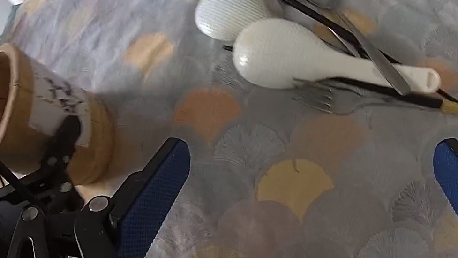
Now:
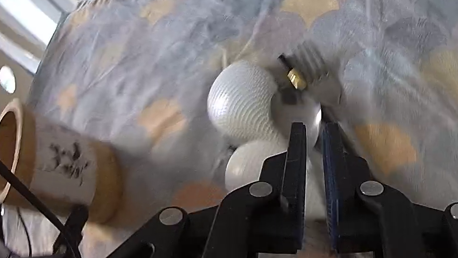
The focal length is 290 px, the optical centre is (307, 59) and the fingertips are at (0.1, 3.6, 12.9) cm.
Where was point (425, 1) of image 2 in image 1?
out of view
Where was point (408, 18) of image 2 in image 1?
out of view
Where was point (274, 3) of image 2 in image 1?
out of view
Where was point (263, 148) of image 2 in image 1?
[267, 22]
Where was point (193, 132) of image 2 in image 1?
[183, 50]
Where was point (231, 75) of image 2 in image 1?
out of view
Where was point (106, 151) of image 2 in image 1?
[94, 95]
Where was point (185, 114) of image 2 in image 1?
[173, 39]
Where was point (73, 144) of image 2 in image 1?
[65, 82]
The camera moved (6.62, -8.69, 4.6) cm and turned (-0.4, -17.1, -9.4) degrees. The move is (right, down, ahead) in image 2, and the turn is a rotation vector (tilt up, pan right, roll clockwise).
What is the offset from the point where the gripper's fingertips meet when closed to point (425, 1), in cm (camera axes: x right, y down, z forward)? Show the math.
Match in image 1: out of view, so can't triangulate
Depth by eye ≈ 25.2 cm
Right of the camera ≈ 11.1 cm
Down from the camera ≈ -5.5 cm
From the fingertips = (right, down, depth) - fingertips = (11.1, -5.5, 25.2) - (0.1, 3.6, 12.9) = (11.0, -9.1, 12.3) cm
Would the fingertips close on that exact spot? no
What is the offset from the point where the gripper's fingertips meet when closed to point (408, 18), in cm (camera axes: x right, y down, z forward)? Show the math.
Match in image 1: out of view, so can't triangulate
Depth by eye ≈ 24.9 cm
Right of the camera ≈ 9.1 cm
Down from the camera ≈ -3.7 cm
From the fingertips = (right, down, depth) - fingertips = (9.1, -3.7, 24.9) - (0.1, 3.6, 12.9) = (9.0, -7.3, 12.0) cm
Would the fingertips close on that exact spot? no
